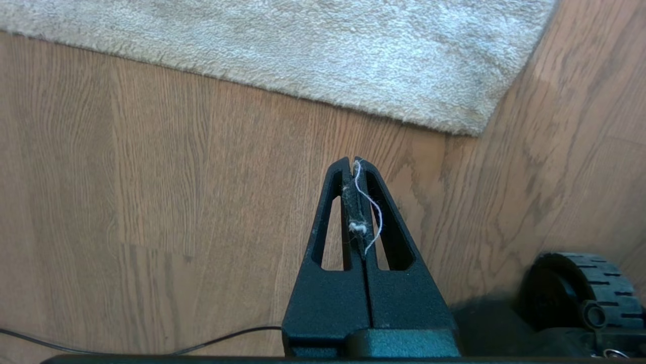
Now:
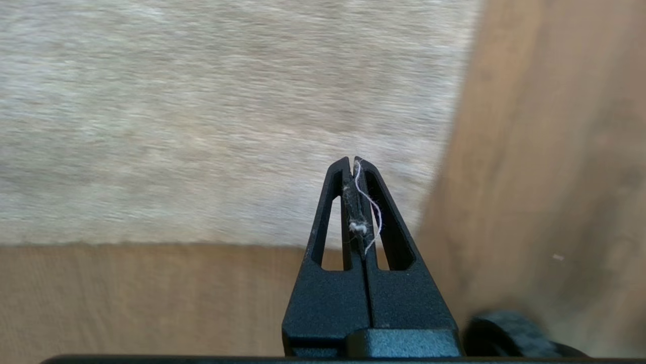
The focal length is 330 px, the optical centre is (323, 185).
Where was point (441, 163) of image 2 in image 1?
[533, 57]
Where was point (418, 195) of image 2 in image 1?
[494, 81]
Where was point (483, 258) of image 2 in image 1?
[568, 186]
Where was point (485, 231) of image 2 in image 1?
[577, 154]
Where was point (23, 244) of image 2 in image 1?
[159, 62]
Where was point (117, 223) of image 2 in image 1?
[221, 57]
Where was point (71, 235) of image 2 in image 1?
[188, 60]
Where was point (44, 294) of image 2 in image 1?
[166, 110]
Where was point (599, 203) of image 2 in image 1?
out of view
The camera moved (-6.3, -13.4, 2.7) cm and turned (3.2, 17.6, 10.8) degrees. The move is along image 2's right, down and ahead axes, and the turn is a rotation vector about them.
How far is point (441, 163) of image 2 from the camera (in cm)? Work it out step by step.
In image 1: (533, 57)
Lens distortion: small
Without the rotation = (533, 57) rotated by (-3.2, -17.6, -10.8) degrees = (387, 68)
Shift in y = 68 - 163 = -95 px
Pixels from centre = 68 - 185 = -117 px
Depth = (focal length × move down - pixels from centre × move ahead) / shift = (330 × (-13.4) - (-117) × 2.7) / (-95) = (-4422 - (-315.9)) / (-95) = -4106.1 / (-95) = 43.2 cm
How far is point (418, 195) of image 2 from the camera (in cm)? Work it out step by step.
In image 1: (494, 81)
Lens distortion: small
Without the rotation = (494, 81) rotated by (-3.2, -17.6, -10.8) degrees = (361, 91)
Shift in y = 91 - 195 = -104 px
Pixels from centre = 91 - 185 = -94 px
Depth = (focal length × move down - pixels from centre × move ahead) / shift = (330 × (-13.4) - (-94) × 2.7) / (-104) = (-4422 - (-253.8)) / (-104) = -4168.2 / (-104) = 40.1 cm
